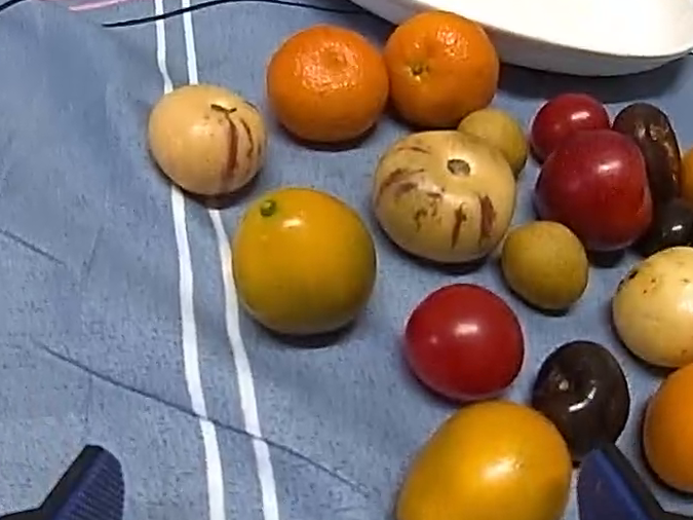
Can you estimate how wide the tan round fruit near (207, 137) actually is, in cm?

About 3.8 cm

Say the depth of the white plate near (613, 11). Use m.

About 0.341 m

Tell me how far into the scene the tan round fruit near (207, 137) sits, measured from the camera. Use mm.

About 185 mm

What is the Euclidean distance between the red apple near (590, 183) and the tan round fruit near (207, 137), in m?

About 0.121 m

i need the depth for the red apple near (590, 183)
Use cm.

About 19.1 cm

